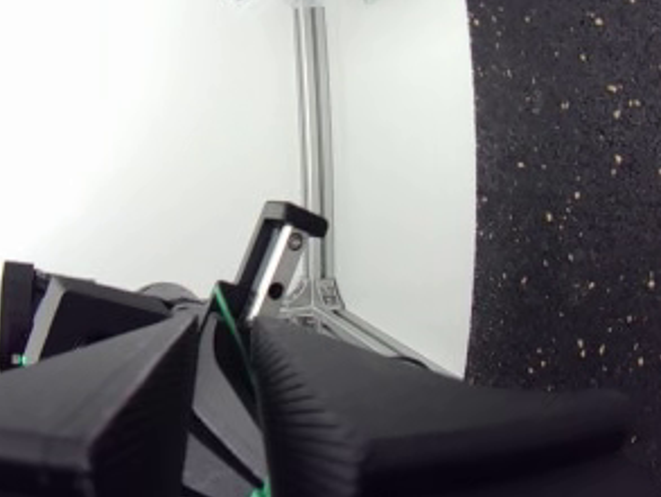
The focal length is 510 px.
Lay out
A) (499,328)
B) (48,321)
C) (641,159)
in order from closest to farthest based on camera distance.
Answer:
(48,321), (641,159), (499,328)

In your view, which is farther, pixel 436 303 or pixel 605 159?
pixel 436 303

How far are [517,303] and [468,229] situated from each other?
0.11 metres

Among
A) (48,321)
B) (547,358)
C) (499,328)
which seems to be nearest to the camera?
(48,321)

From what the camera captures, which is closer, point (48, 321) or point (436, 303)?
point (48, 321)

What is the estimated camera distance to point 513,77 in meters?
0.41

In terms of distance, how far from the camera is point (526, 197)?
42.2cm

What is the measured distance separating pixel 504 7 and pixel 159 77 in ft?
1.66

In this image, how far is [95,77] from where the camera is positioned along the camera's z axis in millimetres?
655

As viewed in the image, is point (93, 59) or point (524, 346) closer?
point (524, 346)

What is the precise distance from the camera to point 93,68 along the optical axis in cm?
65.1

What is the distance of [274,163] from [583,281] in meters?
0.54

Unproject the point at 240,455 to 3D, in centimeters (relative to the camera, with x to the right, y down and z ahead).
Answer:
(-2.4, 6.1, 14.0)

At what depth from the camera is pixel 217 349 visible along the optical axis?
167mm

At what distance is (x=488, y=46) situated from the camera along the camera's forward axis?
1.417 feet

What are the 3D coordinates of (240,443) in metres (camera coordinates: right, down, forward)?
(-0.024, 0.057, 0.141)

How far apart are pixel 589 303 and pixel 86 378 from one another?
1.289ft

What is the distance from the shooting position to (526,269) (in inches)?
17.04

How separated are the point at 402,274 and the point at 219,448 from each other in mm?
511

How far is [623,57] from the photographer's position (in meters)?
0.31

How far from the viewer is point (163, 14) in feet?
2.23

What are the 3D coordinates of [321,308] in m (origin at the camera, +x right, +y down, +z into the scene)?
(-0.013, 0.093, 0.801)

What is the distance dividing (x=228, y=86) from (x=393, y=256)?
1.167 ft
